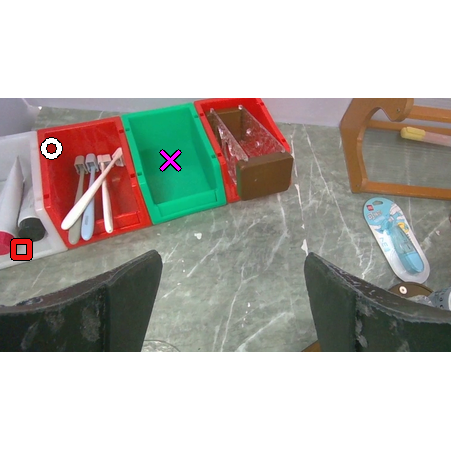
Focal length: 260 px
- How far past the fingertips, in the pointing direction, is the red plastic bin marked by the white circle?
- 250mm
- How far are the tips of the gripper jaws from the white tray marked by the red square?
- 345mm
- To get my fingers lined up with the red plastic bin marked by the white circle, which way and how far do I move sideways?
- 285mm left
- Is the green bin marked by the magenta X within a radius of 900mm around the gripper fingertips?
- Yes
